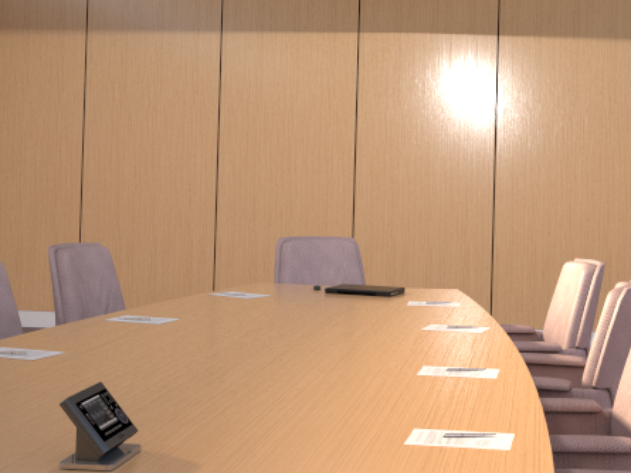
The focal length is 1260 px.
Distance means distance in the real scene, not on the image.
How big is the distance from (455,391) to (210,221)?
6702 mm

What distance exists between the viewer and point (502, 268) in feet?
31.5

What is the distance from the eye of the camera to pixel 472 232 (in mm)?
9627

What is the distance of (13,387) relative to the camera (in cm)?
342

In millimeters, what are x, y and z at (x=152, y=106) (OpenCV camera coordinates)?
(-1276, -1026, 10031)

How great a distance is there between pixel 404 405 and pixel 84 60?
7.42 meters

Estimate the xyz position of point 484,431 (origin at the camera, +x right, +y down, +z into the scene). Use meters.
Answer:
(0.39, 0.45, 2.91)

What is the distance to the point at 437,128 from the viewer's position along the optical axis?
9.64 meters

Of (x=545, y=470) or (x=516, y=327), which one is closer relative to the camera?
(x=545, y=470)

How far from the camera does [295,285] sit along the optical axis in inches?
248

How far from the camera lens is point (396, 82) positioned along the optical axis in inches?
381

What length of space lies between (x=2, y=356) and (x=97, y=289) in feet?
6.89

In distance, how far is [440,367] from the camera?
12.5 feet

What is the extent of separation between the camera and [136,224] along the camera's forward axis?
1010cm

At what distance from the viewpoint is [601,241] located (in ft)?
31.0

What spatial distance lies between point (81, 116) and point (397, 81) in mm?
2528

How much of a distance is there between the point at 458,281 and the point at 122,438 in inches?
284

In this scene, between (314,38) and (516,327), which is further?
(314,38)

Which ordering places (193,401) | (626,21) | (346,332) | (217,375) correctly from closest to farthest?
1. (193,401)
2. (217,375)
3. (346,332)
4. (626,21)

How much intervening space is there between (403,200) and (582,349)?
446 centimetres

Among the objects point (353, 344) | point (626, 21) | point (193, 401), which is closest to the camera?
point (193, 401)

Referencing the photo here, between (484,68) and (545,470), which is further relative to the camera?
(484,68)

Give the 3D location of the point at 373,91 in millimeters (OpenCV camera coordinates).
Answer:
(450, -1126, 9706)
